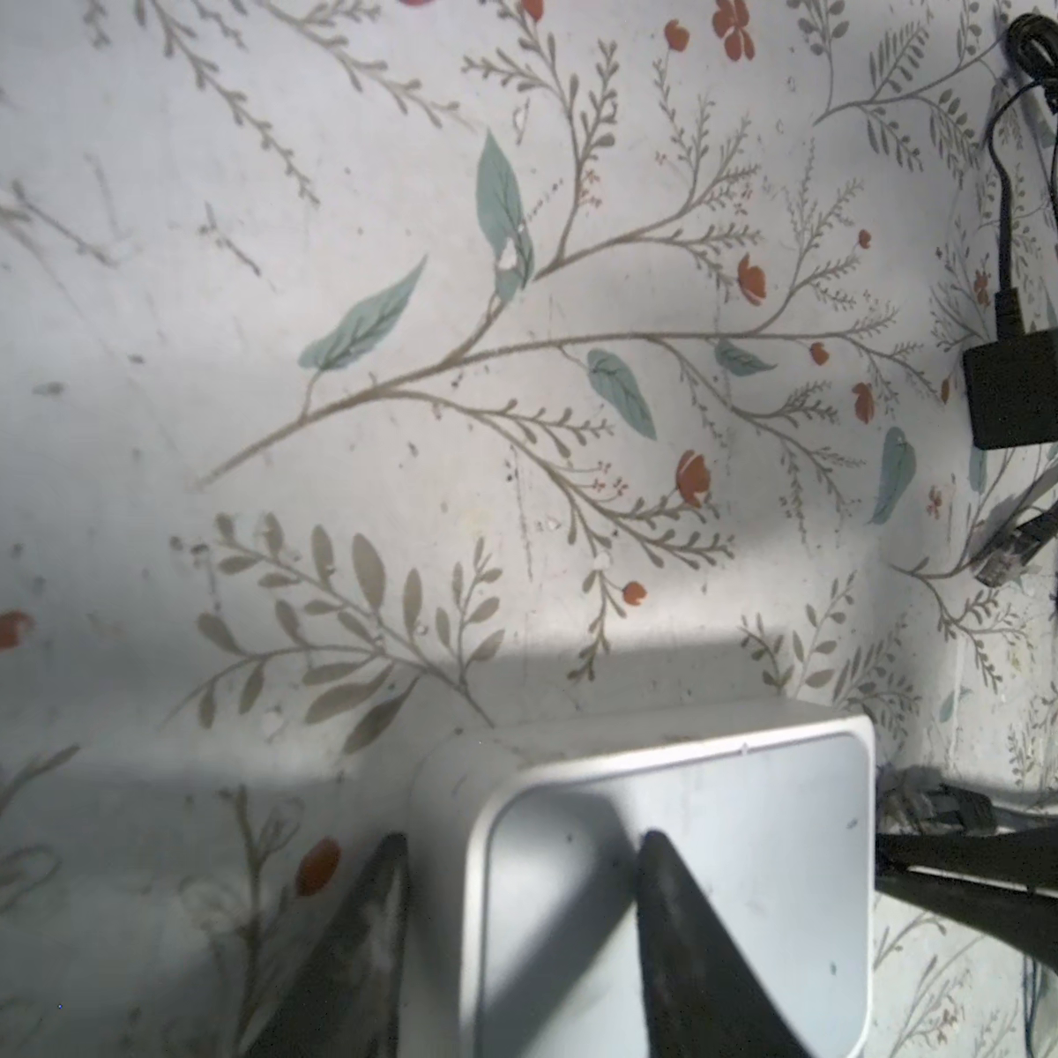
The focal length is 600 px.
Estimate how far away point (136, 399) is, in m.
0.08
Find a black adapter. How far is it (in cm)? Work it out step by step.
Pixel: (1042, 380)
Edges: (1034, 332), (1054, 439)
Apparent span = √((1054 − 1034)² + (439 − 332)²) = 109 px
Real span ≈ 3.4 cm
Distance from the camera = focal length × real span ÷ apparent span = 600 × 3.4 ÷ 109 = 18.7 cm
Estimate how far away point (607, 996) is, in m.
0.09
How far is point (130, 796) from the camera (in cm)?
8.0
